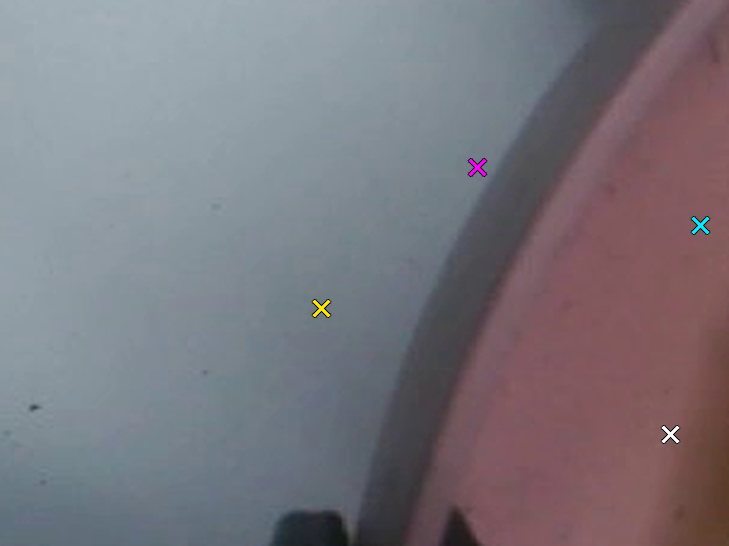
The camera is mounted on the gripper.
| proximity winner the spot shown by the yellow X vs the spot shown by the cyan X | The spot shown by the cyan X. |
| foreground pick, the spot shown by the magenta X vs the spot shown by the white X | The spot shown by the white X. |
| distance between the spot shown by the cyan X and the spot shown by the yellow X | 0.118 m. |
